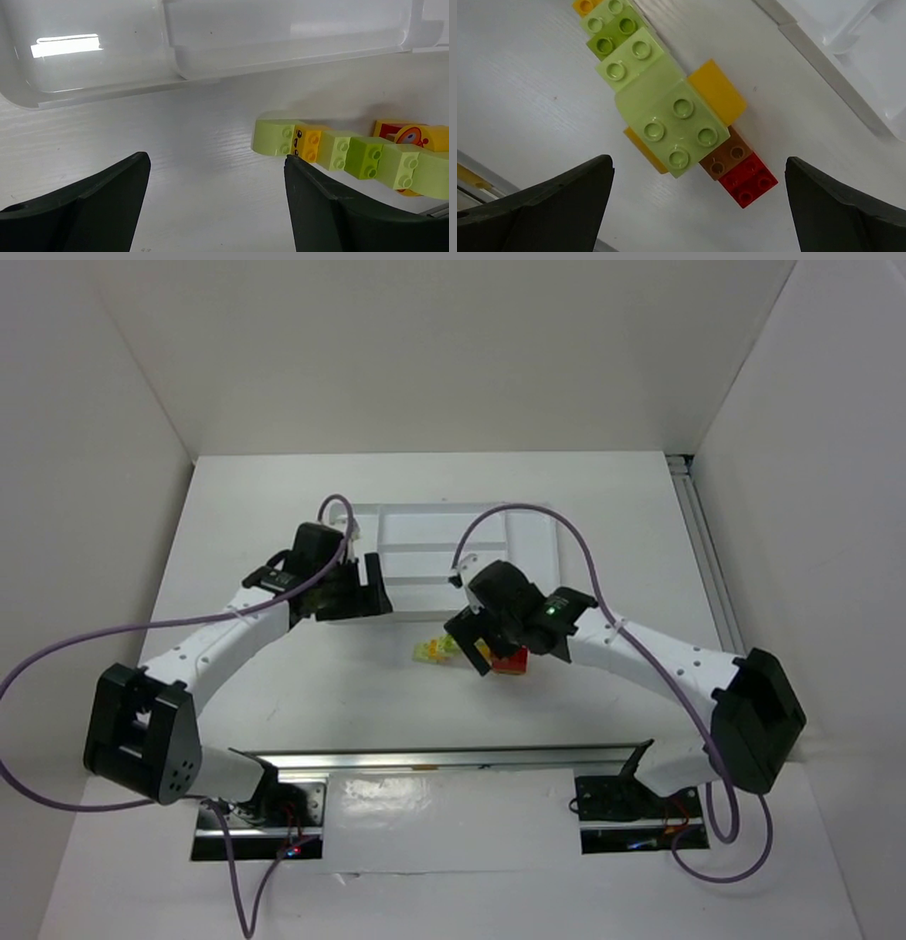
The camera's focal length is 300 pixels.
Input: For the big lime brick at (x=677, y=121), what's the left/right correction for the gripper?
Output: 8 mm left
